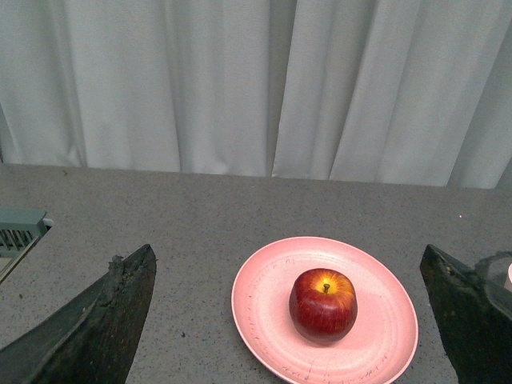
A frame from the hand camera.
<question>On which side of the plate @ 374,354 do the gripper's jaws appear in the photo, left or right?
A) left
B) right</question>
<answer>A</answer>
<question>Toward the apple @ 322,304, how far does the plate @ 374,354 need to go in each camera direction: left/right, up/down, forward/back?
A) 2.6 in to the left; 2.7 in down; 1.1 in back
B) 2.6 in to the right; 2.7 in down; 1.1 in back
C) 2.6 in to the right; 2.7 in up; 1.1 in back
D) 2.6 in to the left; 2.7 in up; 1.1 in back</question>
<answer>D</answer>
